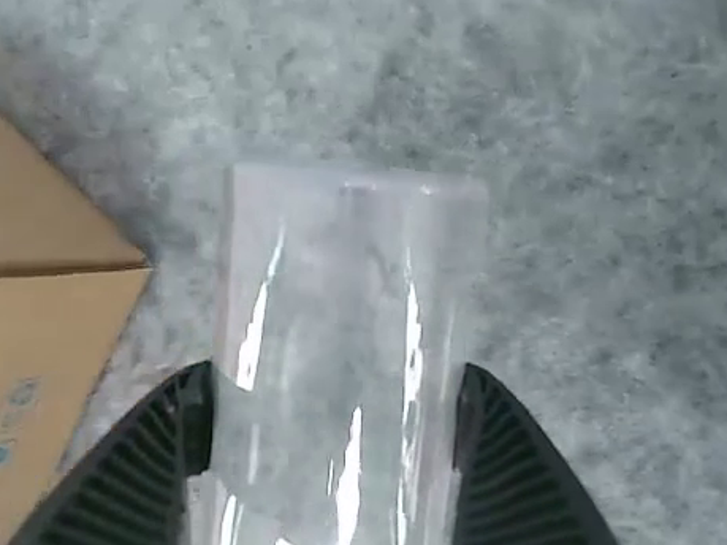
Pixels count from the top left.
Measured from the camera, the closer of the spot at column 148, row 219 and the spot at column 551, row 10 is the spot at column 551, row 10.
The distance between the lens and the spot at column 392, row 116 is 15.4 centimeters.
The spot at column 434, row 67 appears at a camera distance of 14.8 centimeters.
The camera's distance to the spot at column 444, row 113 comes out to 14.8 centimeters.
